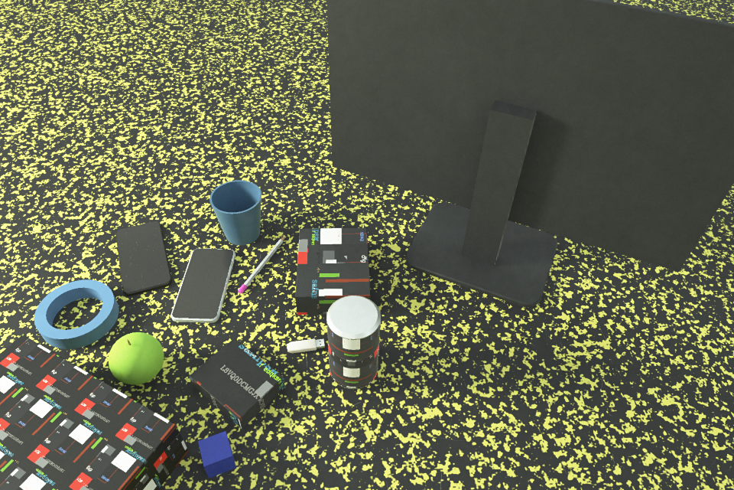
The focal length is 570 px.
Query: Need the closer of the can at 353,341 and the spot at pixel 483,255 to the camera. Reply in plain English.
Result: It's the can at 353,341.
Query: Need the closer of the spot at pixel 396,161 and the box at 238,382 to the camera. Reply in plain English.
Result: It's the box at 238,382.
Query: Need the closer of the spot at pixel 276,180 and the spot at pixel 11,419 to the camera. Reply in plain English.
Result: It's the spot at pixel 11,419.
